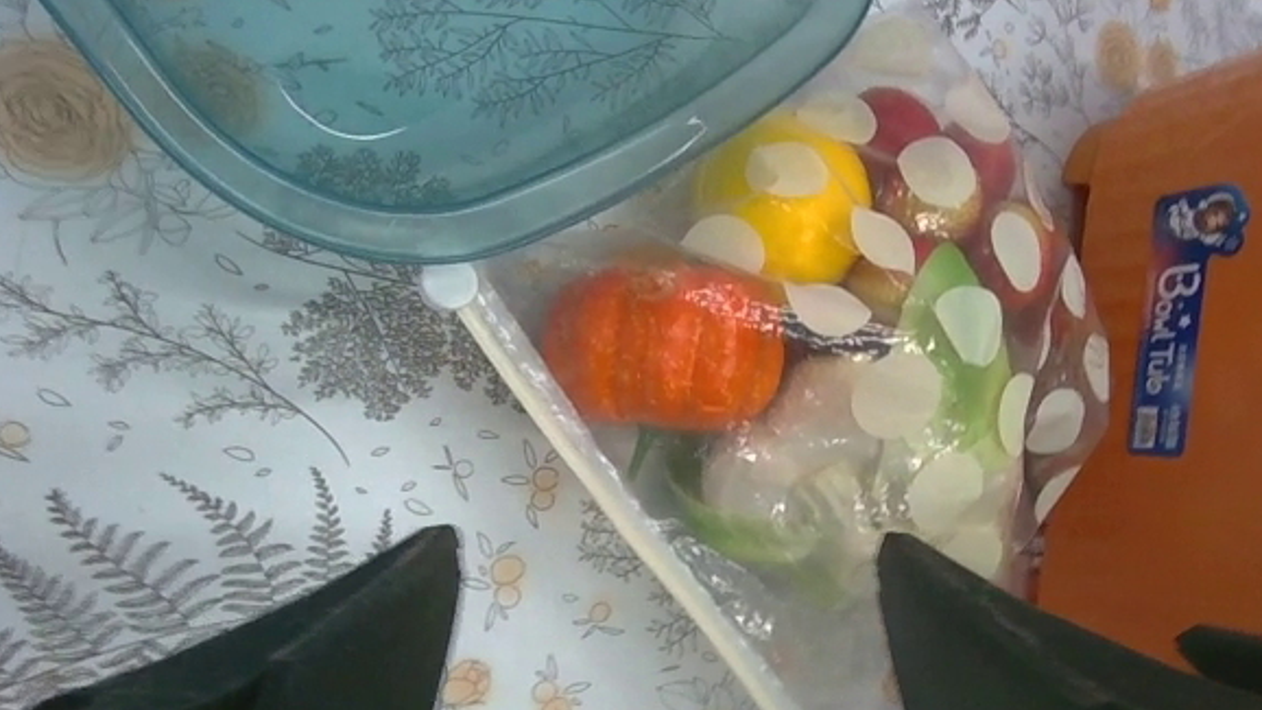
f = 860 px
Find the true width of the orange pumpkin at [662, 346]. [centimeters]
5.3 cm or so.
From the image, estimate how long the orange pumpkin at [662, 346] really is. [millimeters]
It's about 76 mm long.
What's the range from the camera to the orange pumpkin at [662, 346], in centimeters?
Looks like 25.9 cm.
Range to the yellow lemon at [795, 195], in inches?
About 11.1 in from the camera.
